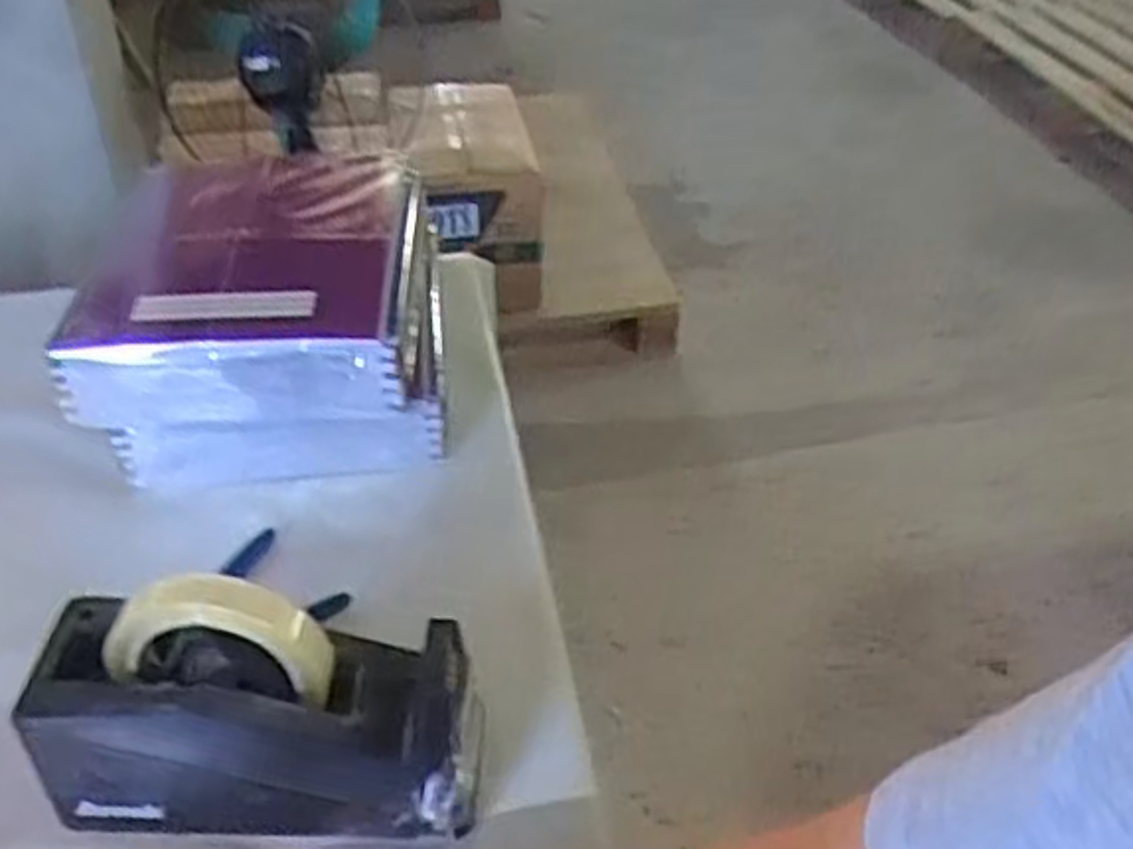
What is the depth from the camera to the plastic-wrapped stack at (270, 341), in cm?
80.4
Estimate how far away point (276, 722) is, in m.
0.510
